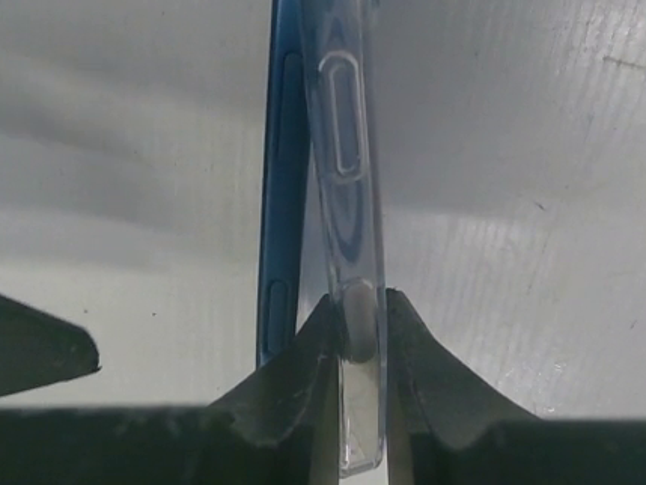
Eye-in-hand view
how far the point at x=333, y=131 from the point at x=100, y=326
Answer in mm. 165 millimetres
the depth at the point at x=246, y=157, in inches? 7.1 inches
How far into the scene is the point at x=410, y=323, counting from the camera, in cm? 11.7 centimetres
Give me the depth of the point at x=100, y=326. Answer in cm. 23.2 centimetres
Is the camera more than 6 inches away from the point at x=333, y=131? Nope
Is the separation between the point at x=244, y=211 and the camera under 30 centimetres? Yep
